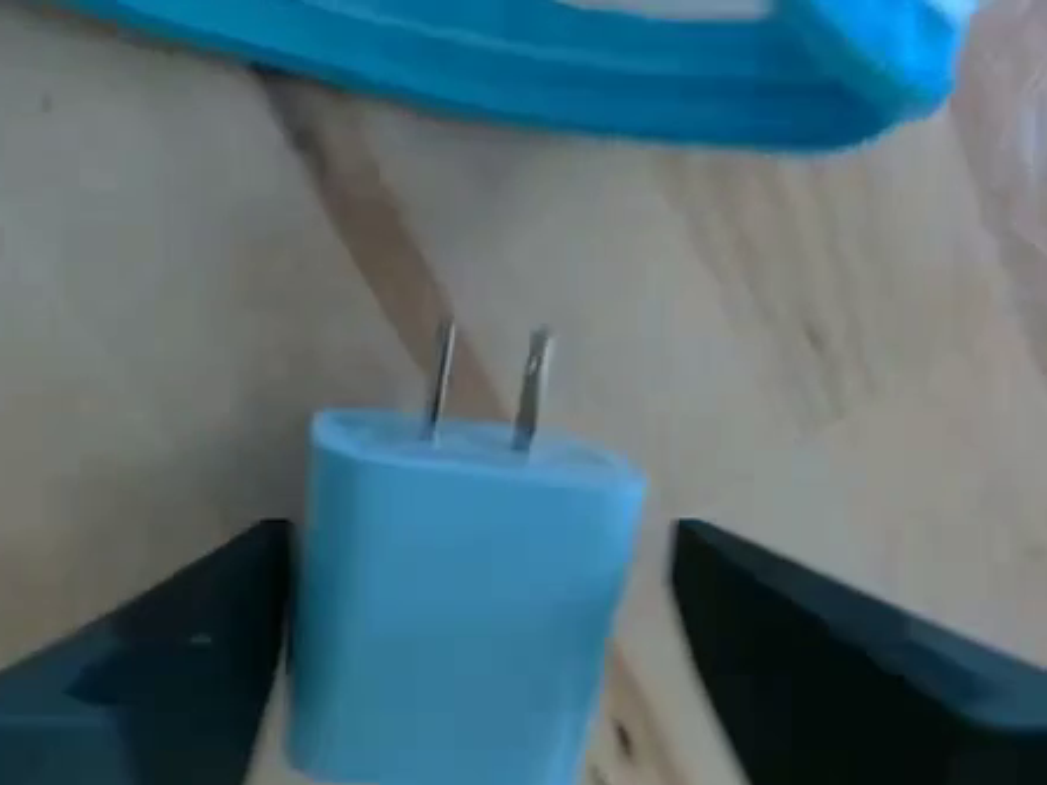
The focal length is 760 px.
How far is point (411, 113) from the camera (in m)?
0.102
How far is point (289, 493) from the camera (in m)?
0.110
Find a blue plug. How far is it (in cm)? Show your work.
Location: (464, 596)
Edge pixels: (303, 546), (627, 571)
Span in pixels = √((627 - 303)² + (571 - 546)²) = 325 px
Physical span ≈ 3.7 cm
Depth = focal length × physical span / span in pixels = 760 × 3.7 / 325 = 8.7 cm
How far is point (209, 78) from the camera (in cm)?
9.8
